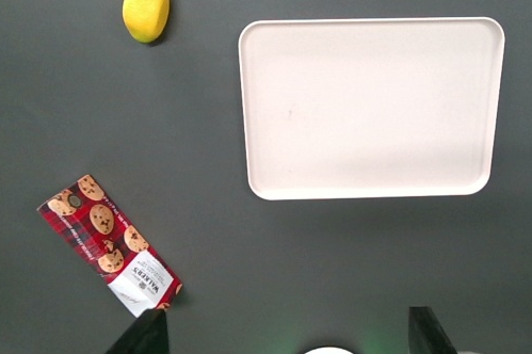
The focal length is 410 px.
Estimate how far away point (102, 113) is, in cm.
58.6
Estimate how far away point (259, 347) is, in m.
0.714
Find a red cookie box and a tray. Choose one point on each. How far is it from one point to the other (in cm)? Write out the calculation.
Red cookie box: at (81, 212), depth ≈ 57.7 cm
Tray: at (363, 107), depth ≈ 59.5 cm
Difference in the image plane ≈ 42.4 cm
Depth difference = 59.5 - 57.7 = 1.8 cm
Straight-line distance = √(difference in the image plane² + depth difference²) = √(42.4² + 1.8²) = 42.4 cm
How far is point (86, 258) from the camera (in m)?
0.566
